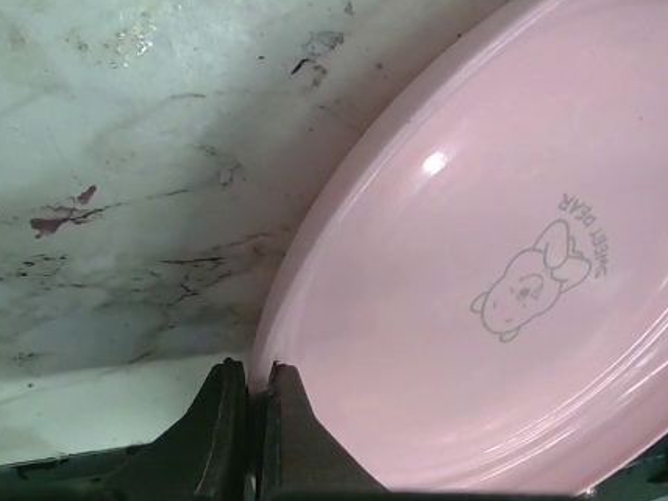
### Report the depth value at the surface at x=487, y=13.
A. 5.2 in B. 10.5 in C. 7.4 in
A

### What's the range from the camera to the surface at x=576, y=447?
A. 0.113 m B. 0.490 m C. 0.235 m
C

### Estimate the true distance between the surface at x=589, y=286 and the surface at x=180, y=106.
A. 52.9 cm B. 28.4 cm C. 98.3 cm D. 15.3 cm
D

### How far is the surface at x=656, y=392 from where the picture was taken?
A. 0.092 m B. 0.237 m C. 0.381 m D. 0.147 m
B

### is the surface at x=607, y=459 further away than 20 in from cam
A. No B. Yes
A

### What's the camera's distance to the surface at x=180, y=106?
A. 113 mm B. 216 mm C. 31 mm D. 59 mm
A

